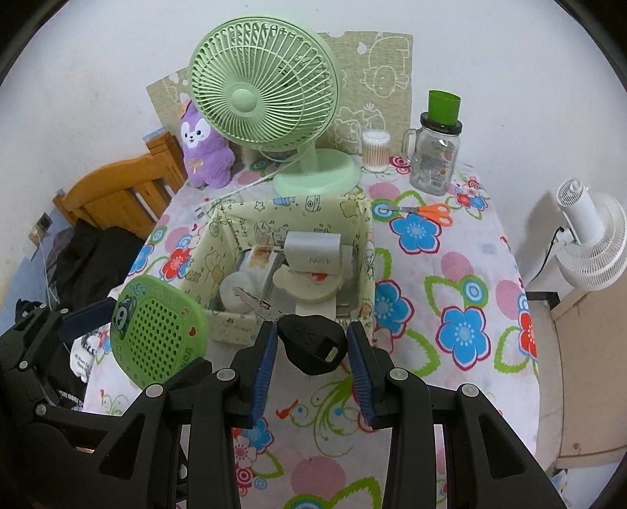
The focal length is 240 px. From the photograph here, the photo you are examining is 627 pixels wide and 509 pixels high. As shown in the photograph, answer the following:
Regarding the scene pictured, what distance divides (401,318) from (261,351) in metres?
0.223

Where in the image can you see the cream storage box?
[251,333]

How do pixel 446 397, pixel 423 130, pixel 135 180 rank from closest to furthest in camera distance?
pixel 446 397 < pixel 423 130 < pixel 135 180

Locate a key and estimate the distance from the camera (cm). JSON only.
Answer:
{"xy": [310, 341], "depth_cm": 11.9}

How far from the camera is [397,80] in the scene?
0.339 m

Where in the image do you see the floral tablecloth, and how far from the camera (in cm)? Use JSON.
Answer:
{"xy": [451, 274], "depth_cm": 29.5}

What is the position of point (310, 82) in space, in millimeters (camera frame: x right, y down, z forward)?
(-2, -206, 210)

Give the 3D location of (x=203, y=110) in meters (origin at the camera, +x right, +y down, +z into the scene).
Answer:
(-0.157, -0.230, 0.270)

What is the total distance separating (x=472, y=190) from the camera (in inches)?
15.25

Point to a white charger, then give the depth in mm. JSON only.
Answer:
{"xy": [314, 251], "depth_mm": 236}

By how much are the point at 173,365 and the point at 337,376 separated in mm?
184

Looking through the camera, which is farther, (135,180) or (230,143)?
(135,180)

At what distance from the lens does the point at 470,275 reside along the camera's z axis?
289mm

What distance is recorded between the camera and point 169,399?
6.5 centimetres

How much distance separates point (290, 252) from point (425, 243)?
211 millimetres

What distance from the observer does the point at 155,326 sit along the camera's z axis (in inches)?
4.85

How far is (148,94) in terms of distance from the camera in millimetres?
375

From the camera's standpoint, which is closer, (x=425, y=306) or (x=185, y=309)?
(x=185, y=309)

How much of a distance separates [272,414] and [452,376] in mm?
208

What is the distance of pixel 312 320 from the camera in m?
0.125

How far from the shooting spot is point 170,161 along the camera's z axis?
0.503 meters
